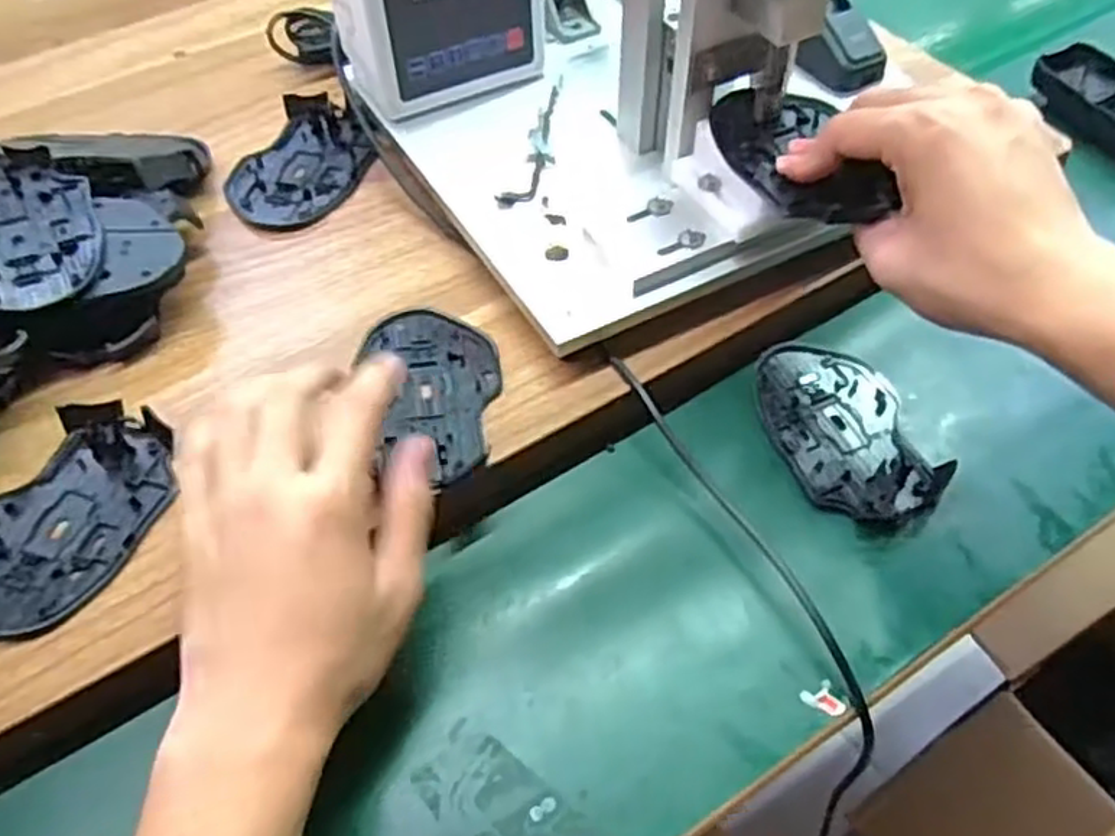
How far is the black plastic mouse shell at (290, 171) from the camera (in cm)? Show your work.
Edge pixels: (349, 104), (258, 231)
True span ≈ 9.5 cm
Span in the image = √((349 - 258)² + (231 - 104)²) = 156 px
Focal length ≈ 860 px
Distance = focal length · true span / span in the image = 860 · 9.5 / 156 = 52.4 cm
